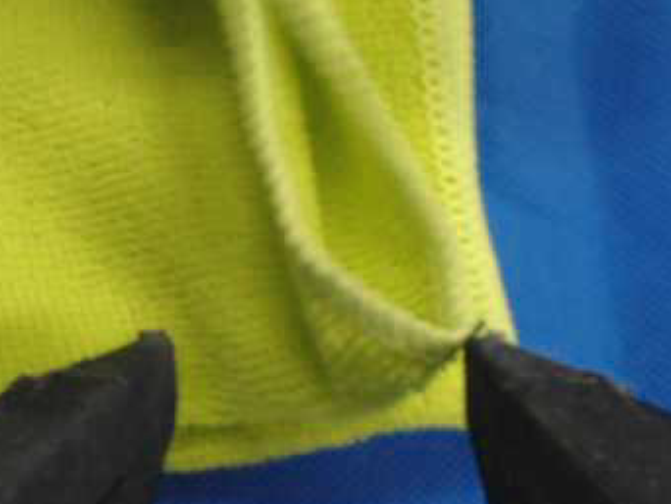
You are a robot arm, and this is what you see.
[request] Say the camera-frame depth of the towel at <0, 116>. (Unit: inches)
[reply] Somewhere near 6.3 inches.
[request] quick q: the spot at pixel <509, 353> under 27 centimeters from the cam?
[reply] Yes.
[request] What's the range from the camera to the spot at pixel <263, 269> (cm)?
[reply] Depth: 15.6 centimeters.
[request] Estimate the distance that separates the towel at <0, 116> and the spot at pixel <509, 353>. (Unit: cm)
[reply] Approximately 7.1 centimeters.
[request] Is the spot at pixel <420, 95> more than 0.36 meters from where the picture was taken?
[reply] No.
